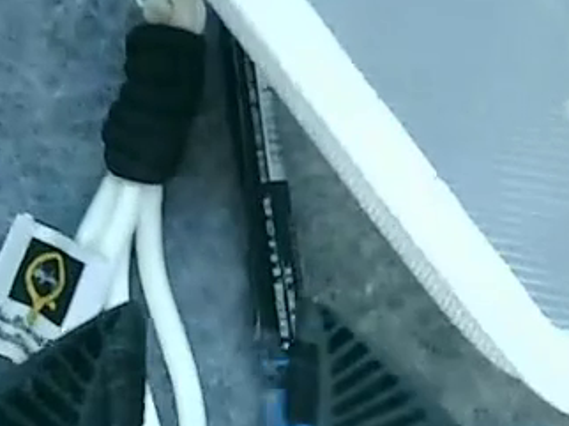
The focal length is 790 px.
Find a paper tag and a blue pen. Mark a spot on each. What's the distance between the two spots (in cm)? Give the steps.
Paper tag: at (46, 283), depth ≈ 17.2 cm
Blue pen: at (274, 266), depth ≈ 16.5 cm
Difference in the image plane ≈ 4.9 cm
Depth difference = 17.2 - 16.5 = 0.7 cm
Distance = √(difference in the image plane² + depth difference²) = √(4.9² + 0.7²) = 4.9 cm
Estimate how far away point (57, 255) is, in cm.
17.2
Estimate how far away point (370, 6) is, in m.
0.166
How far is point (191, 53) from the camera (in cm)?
17.1
